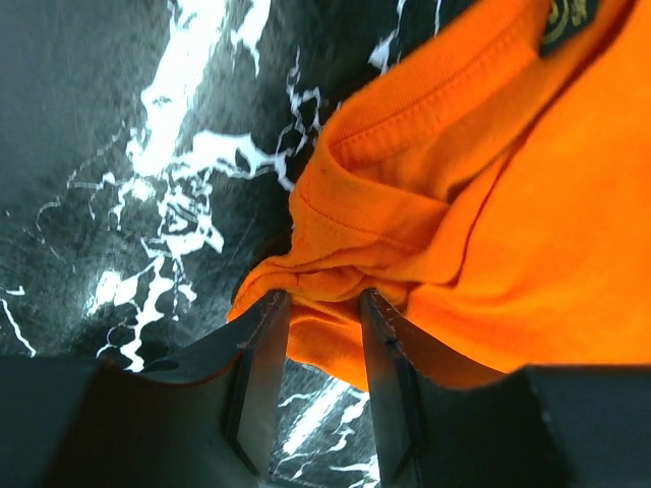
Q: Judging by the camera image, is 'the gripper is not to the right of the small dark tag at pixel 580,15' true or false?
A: True
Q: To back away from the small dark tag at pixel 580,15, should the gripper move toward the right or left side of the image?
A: Left
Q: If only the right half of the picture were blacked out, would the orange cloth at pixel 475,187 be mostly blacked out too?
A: Yes
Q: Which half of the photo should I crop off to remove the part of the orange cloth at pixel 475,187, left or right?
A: Right
